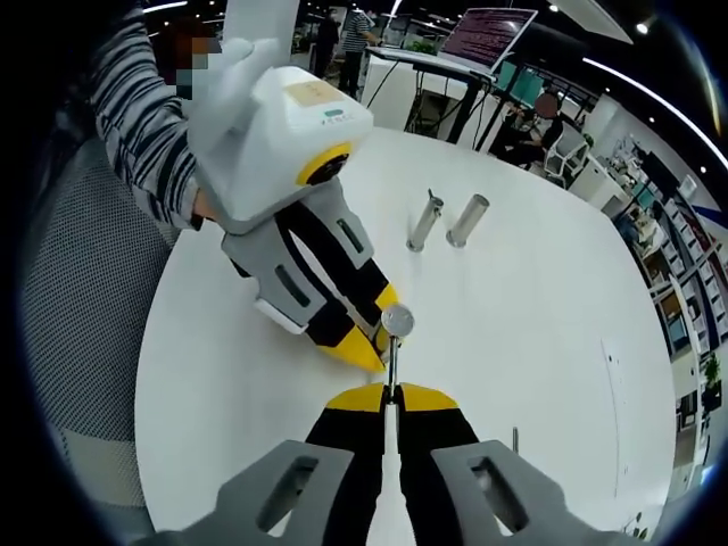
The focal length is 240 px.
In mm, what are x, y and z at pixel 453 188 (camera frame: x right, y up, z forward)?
(114, 137, 337)

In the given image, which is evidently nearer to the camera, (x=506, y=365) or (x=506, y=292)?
(x=506, y=365)

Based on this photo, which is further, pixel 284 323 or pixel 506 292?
pixel 506 292

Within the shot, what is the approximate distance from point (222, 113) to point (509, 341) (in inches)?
10.68

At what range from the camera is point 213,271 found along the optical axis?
0.187m

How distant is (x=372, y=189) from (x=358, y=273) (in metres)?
0.175

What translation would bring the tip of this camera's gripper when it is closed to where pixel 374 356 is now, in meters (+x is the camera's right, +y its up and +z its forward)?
(-0.006, 0.012, 0.023)

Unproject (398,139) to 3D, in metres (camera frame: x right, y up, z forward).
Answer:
(0.038, 0.260, 0.397)

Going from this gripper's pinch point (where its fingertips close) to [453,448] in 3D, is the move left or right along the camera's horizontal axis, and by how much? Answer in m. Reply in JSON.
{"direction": "right", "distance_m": 0.017}

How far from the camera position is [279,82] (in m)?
0.062

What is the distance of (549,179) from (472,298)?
352.3cm

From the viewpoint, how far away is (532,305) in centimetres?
24.5

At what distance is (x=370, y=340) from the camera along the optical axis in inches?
5.86

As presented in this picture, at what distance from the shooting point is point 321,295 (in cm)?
13.2

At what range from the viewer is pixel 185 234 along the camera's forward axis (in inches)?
7.86

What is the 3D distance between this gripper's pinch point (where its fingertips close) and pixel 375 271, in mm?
76

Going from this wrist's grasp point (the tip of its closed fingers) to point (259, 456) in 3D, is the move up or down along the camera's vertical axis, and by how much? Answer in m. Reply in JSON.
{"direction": "down", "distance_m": 0.063}

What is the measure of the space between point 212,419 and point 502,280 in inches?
12.33

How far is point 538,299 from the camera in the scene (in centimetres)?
25.3

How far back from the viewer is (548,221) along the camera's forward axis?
37.3 centimetres

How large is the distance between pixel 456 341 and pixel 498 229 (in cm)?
19.4

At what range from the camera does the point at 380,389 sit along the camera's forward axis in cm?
10.5

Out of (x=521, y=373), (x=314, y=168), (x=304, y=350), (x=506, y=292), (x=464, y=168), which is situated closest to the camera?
(x=314, y=168)

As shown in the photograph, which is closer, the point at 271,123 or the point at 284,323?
the point at 271,123

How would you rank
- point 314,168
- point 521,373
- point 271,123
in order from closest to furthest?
point 271,123 < point 314,168 < point 521,373

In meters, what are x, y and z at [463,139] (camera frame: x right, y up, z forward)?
(0.727, 1.191, 1.727)

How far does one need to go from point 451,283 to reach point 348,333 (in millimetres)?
135
